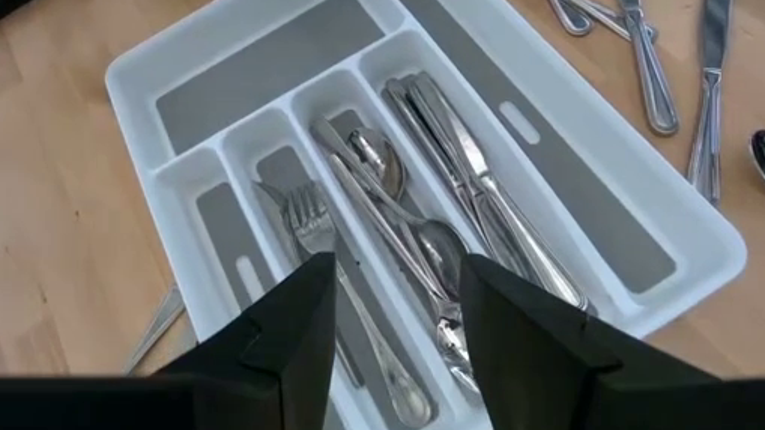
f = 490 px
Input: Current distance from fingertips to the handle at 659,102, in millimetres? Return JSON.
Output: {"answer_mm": 338}
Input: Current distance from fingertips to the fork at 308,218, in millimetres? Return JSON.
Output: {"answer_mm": 272}
